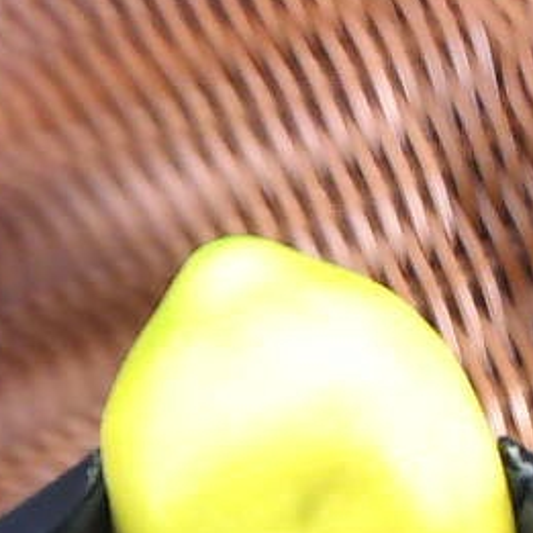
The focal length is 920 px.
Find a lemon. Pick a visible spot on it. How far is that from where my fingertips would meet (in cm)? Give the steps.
Where the fingertips would meet: pixel (310, 470), depth ≈ 13.3 cm
Lemon: pixel (311, 511), depth ≈ 10.4 cm
Ahead = object depth − fingertip depth = 10.4 − 13.3 = -2.9 cm
Right of the fingertips ≈ 0.0 cm
Down from the fingertips ≈ -0.1 cm
Distance = √(ahead² + right² + down²) = √((-2.9)² + 0.0² + (-0.1)²) = 2.9 cm
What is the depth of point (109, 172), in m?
0.17
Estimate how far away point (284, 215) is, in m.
0.17
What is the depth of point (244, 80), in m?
0.17
